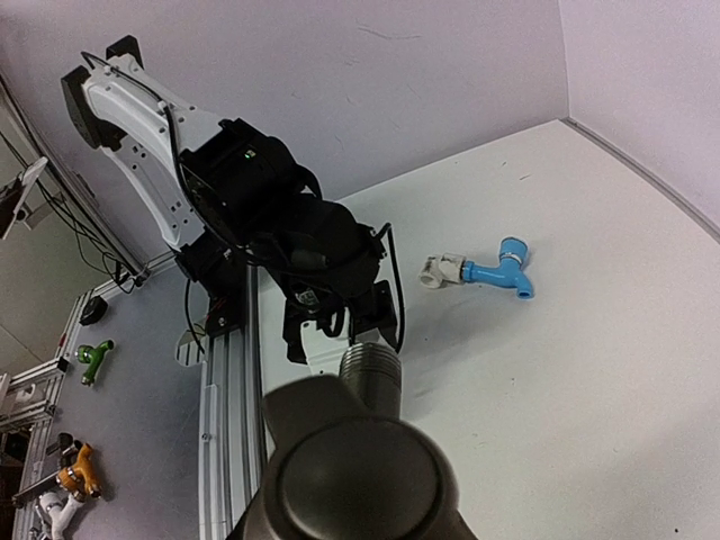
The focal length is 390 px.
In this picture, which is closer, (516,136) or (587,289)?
(587,289)

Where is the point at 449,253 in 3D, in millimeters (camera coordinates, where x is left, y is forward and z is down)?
(-134, 522, -24)

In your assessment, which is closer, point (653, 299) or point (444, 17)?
point (653, 299)

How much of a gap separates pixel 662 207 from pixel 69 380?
1.168m

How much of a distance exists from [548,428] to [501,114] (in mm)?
637

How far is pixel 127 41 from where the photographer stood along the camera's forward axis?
31.3cm

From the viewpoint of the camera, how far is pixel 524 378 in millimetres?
399

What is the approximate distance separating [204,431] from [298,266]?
32.5 cm

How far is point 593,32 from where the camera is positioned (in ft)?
1.766

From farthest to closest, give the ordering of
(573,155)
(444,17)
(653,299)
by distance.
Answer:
(573,155)
(444,17)
(653,299)

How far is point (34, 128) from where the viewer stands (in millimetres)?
541

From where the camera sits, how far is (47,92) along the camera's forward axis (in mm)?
520

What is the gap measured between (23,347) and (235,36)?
181.9 cm

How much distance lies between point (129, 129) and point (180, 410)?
403 mm

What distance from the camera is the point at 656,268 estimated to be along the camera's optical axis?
41.9 cm

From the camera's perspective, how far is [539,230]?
543 mm

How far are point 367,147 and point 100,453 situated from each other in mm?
743

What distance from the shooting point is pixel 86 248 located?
2.834ft

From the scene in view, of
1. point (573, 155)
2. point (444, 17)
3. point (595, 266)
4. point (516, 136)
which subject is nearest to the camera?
point (595, 266)

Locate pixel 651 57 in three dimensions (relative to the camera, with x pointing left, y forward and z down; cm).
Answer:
(-48.8, 43.1, -34.7)

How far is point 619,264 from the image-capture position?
44.7 centimetres

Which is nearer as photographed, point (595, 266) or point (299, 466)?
point (299, 466)

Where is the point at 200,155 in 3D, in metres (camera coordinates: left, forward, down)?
(0.117, 0.277, -0.089)
